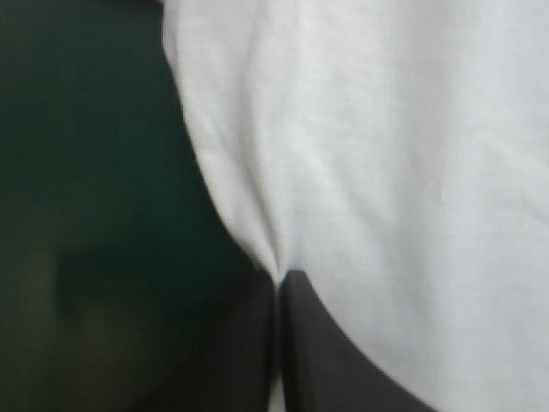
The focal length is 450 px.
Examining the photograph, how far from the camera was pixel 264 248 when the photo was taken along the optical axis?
0.416 feet

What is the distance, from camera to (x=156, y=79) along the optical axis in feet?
0.408

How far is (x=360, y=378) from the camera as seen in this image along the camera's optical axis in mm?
72

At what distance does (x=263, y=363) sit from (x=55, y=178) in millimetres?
80

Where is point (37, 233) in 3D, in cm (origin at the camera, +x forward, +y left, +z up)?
(12.6, 6.5, -0.8)

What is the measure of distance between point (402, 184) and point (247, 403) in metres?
0.083

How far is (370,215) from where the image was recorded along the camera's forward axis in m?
0.129

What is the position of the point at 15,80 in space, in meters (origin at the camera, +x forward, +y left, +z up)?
(0.122, 0.070, 0.034)

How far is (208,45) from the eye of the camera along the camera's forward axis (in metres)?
0.127

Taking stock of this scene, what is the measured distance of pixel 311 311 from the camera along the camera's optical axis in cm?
9.5

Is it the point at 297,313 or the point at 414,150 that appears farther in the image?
the point at 414,150

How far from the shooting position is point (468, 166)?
12.8cm

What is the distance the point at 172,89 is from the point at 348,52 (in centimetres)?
5.1

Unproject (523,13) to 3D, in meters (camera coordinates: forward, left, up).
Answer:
(0.130, -0.072, 0.056)

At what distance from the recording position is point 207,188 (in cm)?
12.8

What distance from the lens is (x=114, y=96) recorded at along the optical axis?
0.124m

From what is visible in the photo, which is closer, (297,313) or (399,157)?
(297,313)

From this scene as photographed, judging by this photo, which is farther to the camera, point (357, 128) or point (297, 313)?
point (357, 128)

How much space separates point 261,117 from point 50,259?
70 millimetres

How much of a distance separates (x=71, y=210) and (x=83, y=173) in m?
0.011

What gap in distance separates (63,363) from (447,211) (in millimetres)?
116
